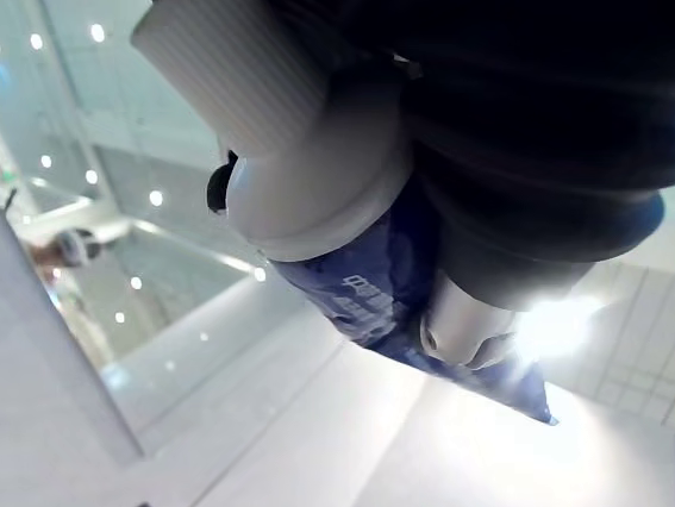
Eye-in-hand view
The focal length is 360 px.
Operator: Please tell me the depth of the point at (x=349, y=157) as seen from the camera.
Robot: 75 millimeters.
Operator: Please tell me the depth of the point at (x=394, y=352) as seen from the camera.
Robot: 129 millimeters.
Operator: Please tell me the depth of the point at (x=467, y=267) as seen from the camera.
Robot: 86 millimeters.
